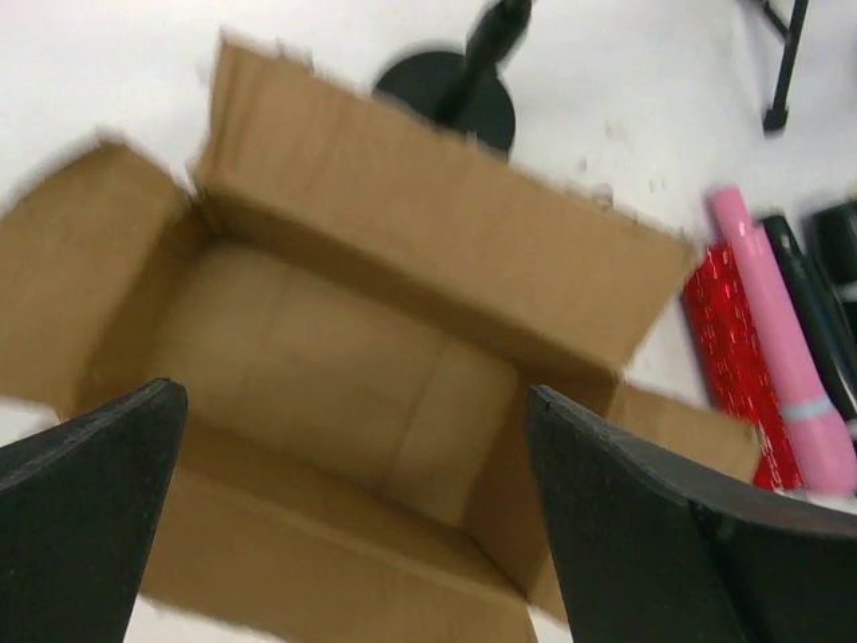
**I need the distance between the fingertips and the brown cardboard box at (360, 381). Round it. Don't use digits.**
Ten inches.

**Determine the left-right offset of the glittery microphone at (715, 302) from the fingertips. Round it. Don't use digits.**
Right by ten inches.

**What's the distance to the glittery microphone at (715, 302) from the camera position? Round it. Don't use digits.**
Seventeen inches.

